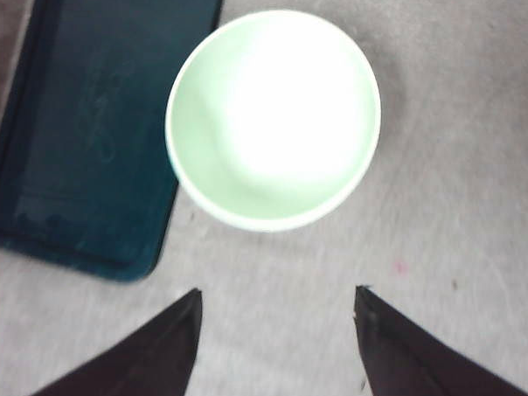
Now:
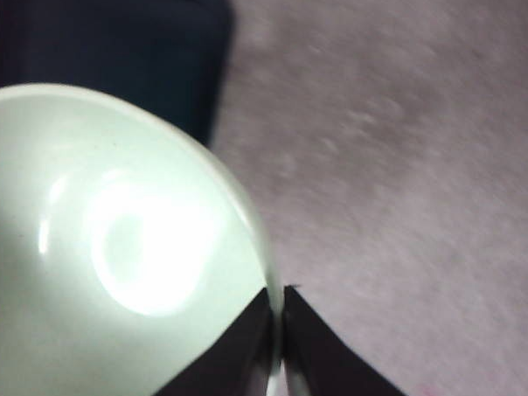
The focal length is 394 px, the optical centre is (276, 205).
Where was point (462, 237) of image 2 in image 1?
[415, 125]
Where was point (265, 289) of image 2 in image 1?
on the gripper
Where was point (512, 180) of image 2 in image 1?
[449, 75]
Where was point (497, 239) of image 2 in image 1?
[444, 123]
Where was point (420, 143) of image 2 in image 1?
[373, 54]
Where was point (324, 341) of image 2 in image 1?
on the gripper
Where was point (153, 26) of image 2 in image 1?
out of view
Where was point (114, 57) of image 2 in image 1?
[128, 12]
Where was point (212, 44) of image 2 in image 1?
out of view
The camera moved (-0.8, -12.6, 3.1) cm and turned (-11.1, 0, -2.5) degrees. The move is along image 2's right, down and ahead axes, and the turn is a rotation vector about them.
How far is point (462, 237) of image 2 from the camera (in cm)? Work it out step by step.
Same point in image 1: (415, 125)
Lens distortion: small
With the camera's turn undone = (415, 125) rotated by (11.1, 0, 2.5) degrees = (429, 48)
Parallax in y = 48 - 237 = -189 px
Pixels from centre = 48 - 205 = -157 px
Depth = (focal length · move down - pixels from centre · move ahead) / parallax = (394 · (-12.6) - (-157) · 3.1) / (-189) = (-4964.4 - (-486.7)) / (-189) = -4477.7 / (-189) = 23.7 cm
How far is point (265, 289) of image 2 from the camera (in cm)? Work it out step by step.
Same point in image 1: it moves with the camera, so can't triangulate
Depth by eye ≈ 12.5 cm
